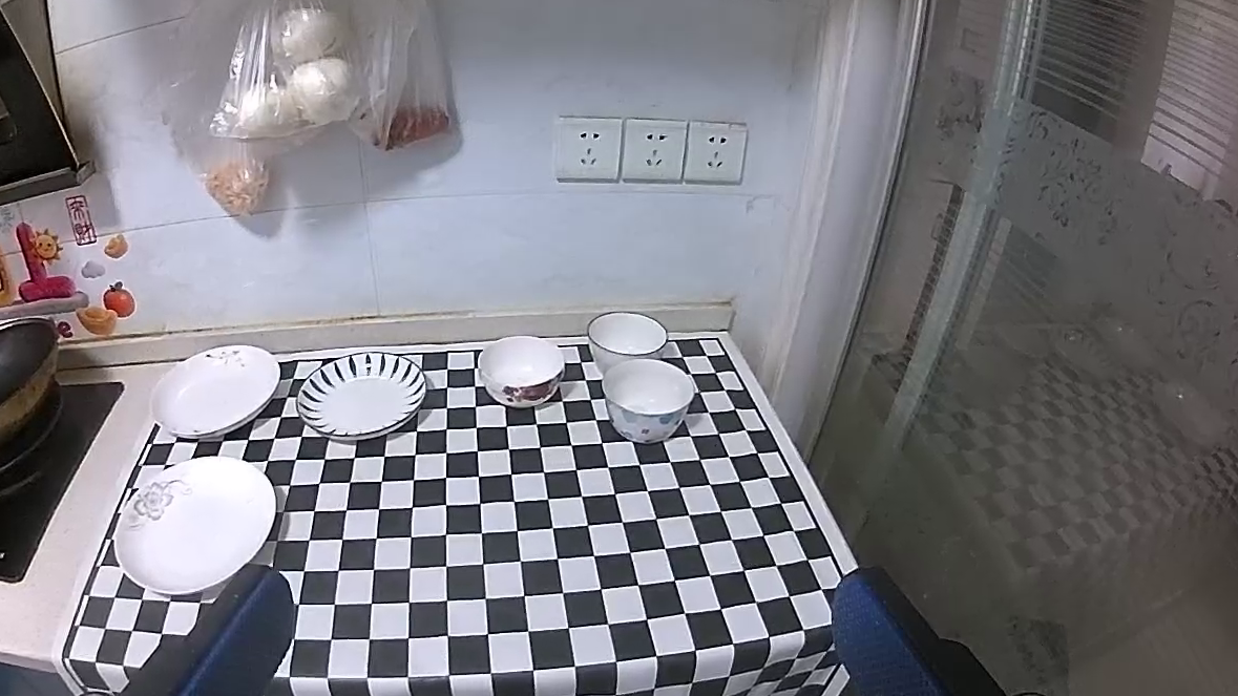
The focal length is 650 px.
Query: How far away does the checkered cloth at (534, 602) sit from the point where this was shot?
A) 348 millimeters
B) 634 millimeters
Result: B
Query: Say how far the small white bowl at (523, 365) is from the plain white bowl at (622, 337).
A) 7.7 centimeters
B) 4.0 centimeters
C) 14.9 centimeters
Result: C
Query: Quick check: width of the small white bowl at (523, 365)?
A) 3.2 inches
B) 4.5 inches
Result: B
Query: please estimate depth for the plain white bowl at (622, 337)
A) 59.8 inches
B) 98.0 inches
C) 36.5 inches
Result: C
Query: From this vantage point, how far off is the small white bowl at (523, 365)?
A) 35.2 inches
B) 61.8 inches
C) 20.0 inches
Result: A
